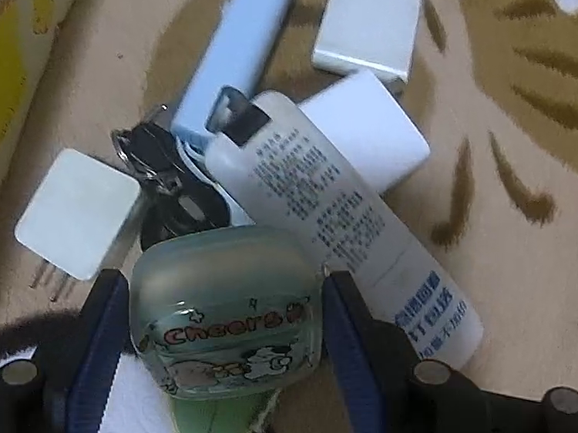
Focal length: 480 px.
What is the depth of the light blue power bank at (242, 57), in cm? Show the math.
Actual span ≈ 2.8 cm
Opposite edges: (209, 42), (263, 67)
Span in the image = √((263 - 209)² + (67 - 42)²) = 60 px
Distance = focal length · actual span / span in the image = 480 · 2.8 / 60 = 22.4 cm
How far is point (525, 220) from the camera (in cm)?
19.5
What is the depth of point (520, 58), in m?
0.227
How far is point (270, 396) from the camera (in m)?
0.178
